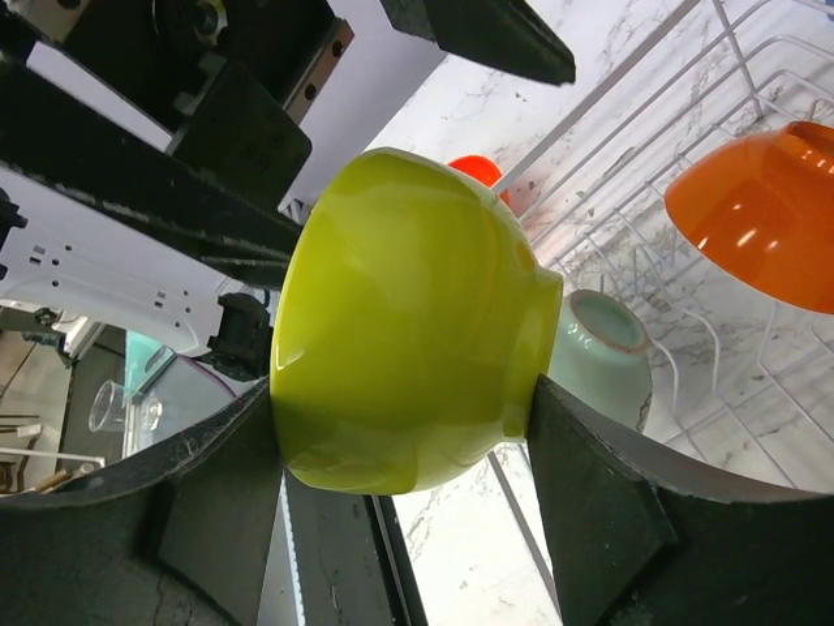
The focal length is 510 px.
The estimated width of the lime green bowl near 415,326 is 2.8in.
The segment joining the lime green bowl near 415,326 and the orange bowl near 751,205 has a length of 8.6in.
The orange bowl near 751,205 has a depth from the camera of 9.8in.
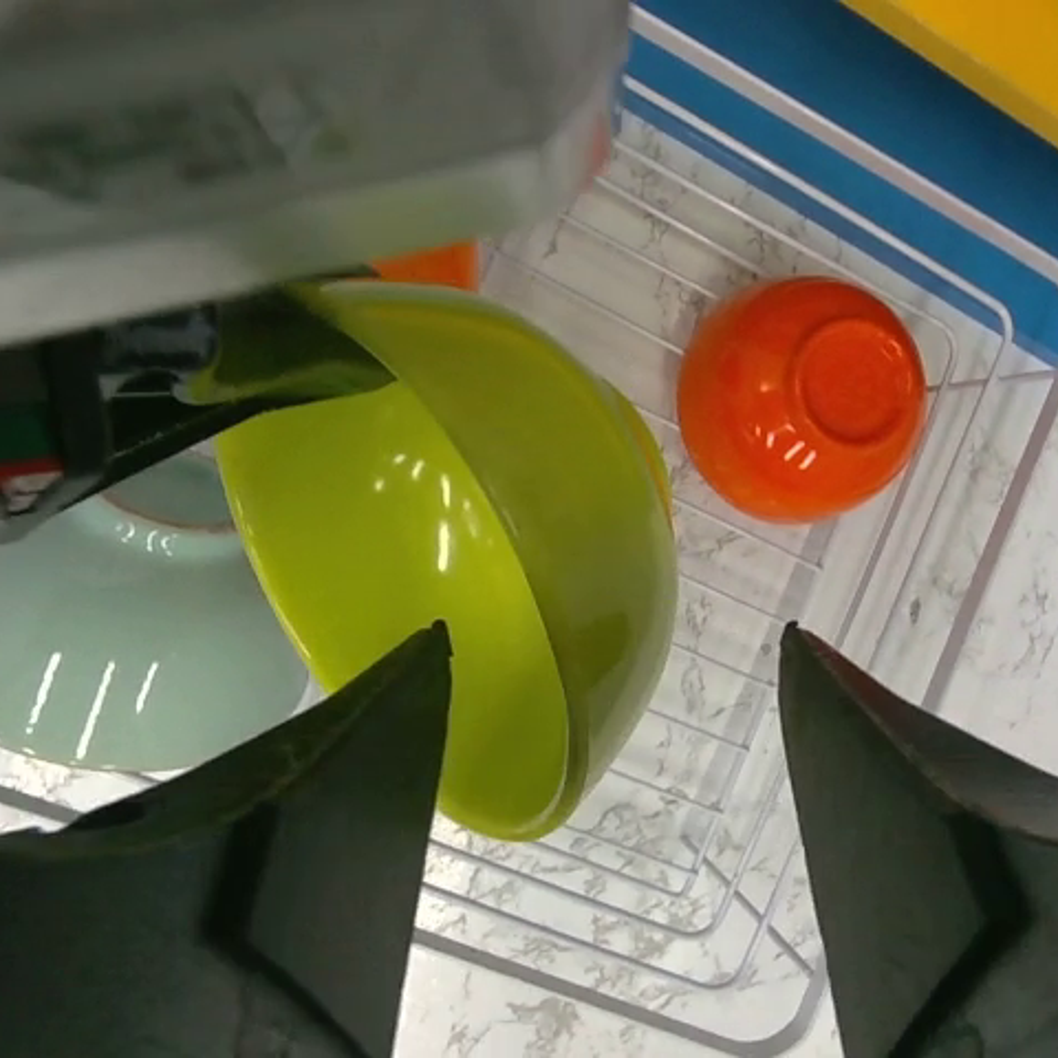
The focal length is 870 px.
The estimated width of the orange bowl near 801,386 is 4.0in.
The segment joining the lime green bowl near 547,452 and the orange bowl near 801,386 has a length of 8.7in.
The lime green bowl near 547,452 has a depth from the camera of 5.1in.
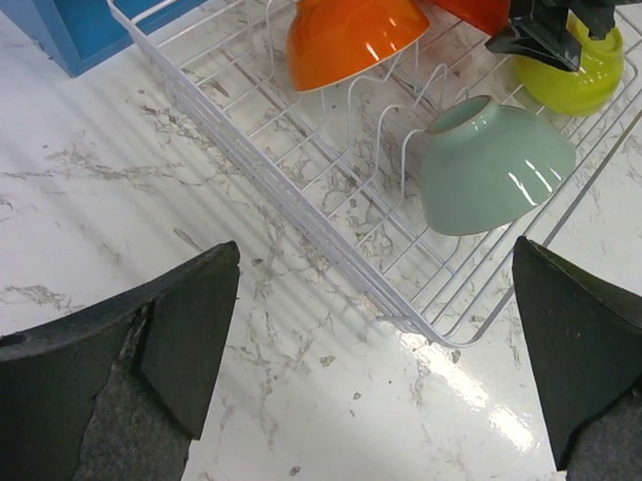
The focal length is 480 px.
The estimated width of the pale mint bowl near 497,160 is 4.1in.
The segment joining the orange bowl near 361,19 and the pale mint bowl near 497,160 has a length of 5.3in.
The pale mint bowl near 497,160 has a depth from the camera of 12.1in.
